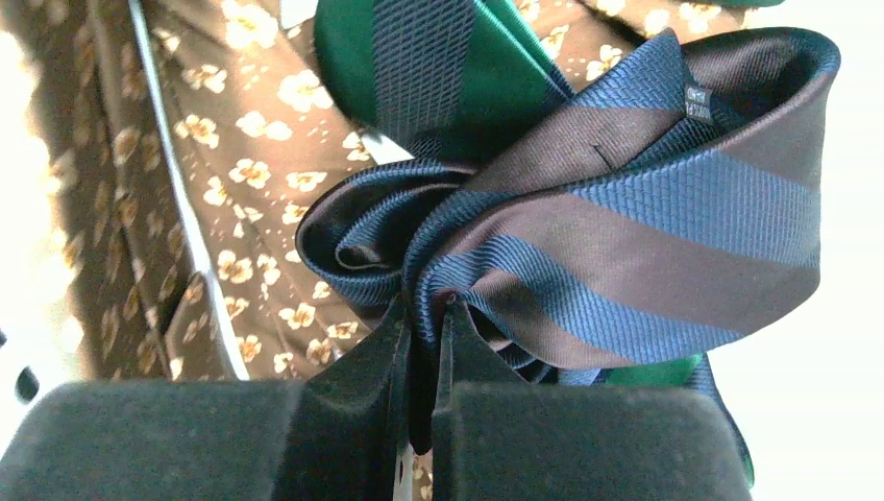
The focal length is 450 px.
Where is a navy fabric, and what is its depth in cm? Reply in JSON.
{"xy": [621, 244], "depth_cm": 11.8}
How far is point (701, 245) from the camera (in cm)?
12.0
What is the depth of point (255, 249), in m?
0.164
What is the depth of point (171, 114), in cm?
14.7
